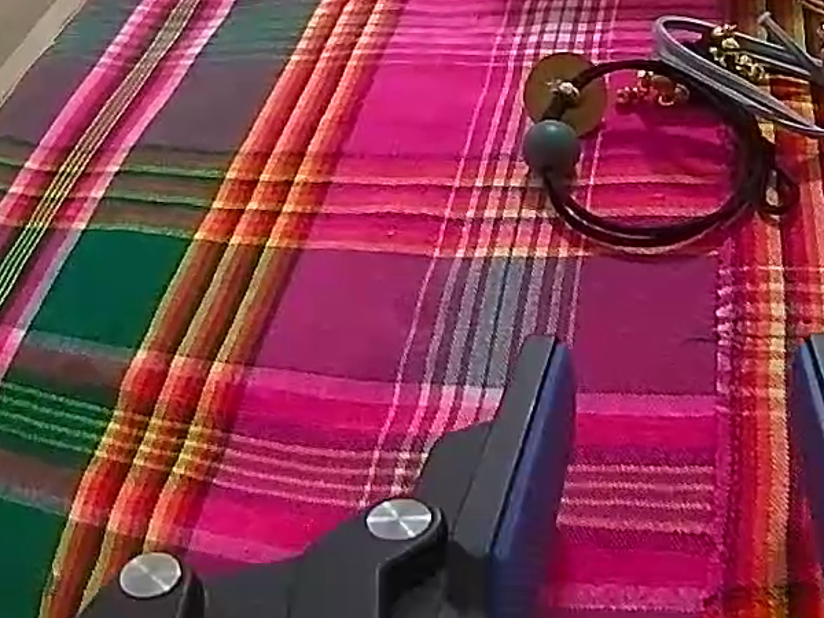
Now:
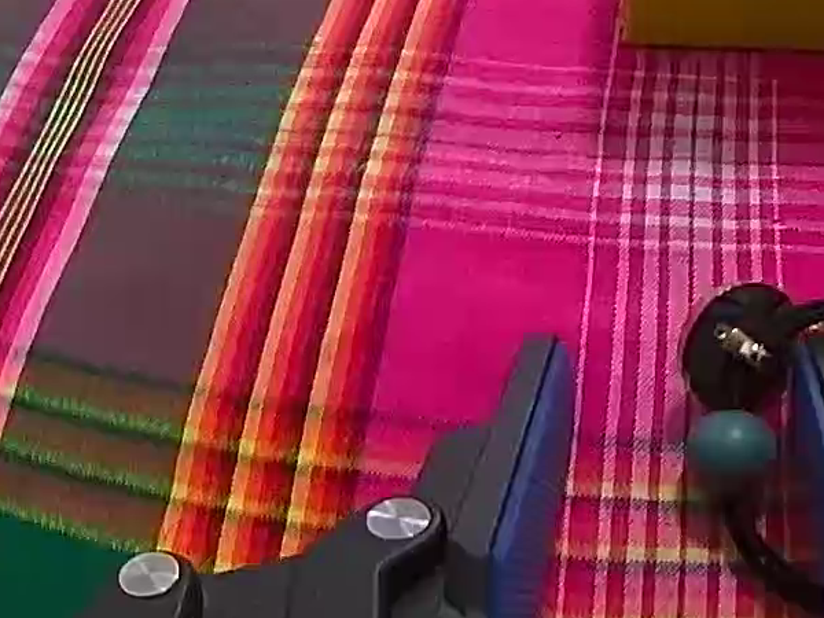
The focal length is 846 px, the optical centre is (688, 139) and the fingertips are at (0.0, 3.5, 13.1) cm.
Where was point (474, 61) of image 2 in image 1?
out of view
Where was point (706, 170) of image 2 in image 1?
[570, 26]
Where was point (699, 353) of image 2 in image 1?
[536, 94]
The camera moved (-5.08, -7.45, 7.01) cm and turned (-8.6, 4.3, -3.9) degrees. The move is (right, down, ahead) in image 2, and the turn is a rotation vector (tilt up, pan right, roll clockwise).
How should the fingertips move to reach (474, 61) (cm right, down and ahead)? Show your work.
Same point in image 1: out of view, so can't triangulate
Depth by eye ≈ 16.5 cm
Right of the camera = (x - centre x) * depth / focal length = (474 - 688) * 16.5 / 846 = -4.2 cm
Down from the camera = (y - centre y) * depth / focal length = (61 - 139) * 16.5 / 846 = -1.5 cm
Offset = (right, down, depth) - fingertips = (-4.2, -1.5, 16.5) - (0.0, 3.5, 13.1) = (-4.2, -5.0, 3.4) cm
Between the fingers? no
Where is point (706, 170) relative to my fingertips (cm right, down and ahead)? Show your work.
Same point in image 1: (570, 26)
Lens distortion: small
With the camera's turn undone = (570, 26) rotated by (8.6, -4.3, 3.9) degrees = (512, -120)
Parallax in y = -120 - 170 = -290 px
Pixels from centre = -120 - 139 = -259 px
Depth = (focal length * move down - pixels from centre * move ahead) / parallax = (846 * (-7.45) - (-259) * 7.01) / (-290) = (-6302.7 - (-1815.59)) / (-290) = -4487.11 / (-290) = 15.5 cm
Right of the camera = (x - centre x) * depth / focal length = (706 - 688) * 15.5 / 846 = 0.3 cm
Down from the camera = (y - centre y) * depth / focal length = (170 - 139) * 15.5 / 846 = 0.6 cm
Offset = (right, down, depth) - fingertips = (0.3, 0.6, 15.5) - (0.0, 3.5, 13.1) = (0.3, -2.9, 2.4) cm
Between the fingers? no
